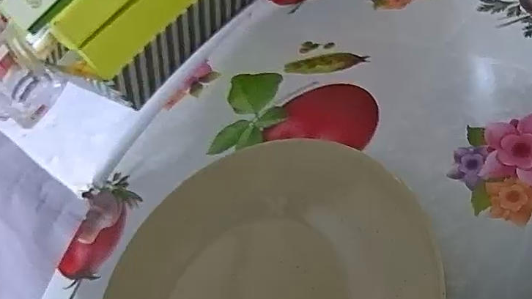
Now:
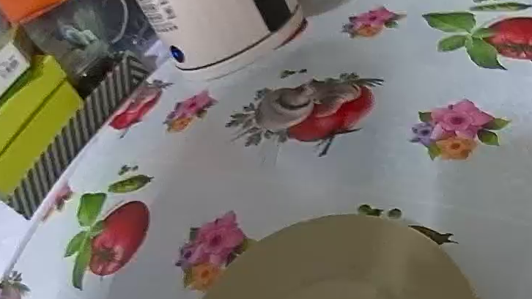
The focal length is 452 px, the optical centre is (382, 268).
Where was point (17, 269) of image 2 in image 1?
[120, 170]
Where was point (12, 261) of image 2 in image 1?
[110, 160]
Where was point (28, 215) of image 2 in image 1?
[139, 103]
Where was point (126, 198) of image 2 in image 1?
[322, 79]
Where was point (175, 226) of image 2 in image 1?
[428, 125]
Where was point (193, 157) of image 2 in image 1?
[436, 39]
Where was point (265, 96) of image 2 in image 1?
out of view
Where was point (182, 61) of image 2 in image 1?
out of view
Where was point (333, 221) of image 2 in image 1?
out of view
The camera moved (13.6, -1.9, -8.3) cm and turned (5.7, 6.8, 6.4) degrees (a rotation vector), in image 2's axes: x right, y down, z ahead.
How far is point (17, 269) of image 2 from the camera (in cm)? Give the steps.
Match in image 1: (120, 170)
Lens distortion: too large to triangulate
Estimated depth ~ 32.5 cm
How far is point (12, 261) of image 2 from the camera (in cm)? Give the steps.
Match in image 1: (110, 160)
Lens distortion: too large to triangulate
Estimated depth ~ 35.2 cm
